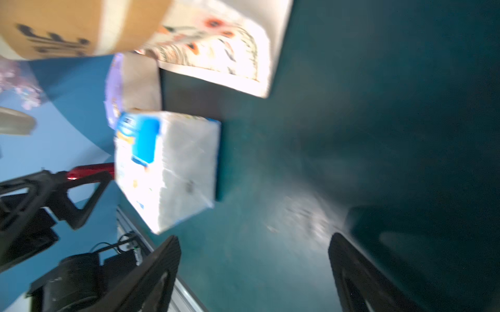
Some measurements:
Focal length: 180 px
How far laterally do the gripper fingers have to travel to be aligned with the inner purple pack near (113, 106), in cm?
21.6 left

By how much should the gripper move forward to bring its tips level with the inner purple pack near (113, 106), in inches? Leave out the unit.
8.1

